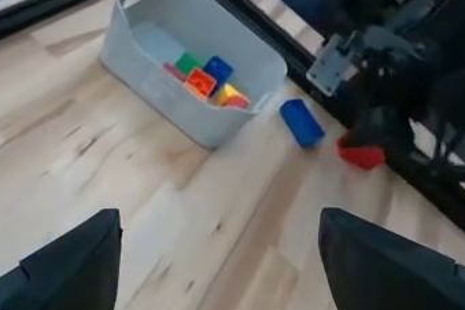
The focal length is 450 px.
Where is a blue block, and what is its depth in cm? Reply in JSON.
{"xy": [306, 129], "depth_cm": 60.4}
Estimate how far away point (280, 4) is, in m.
0.825
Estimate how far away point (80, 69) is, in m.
0.497
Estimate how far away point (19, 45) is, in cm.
47.3
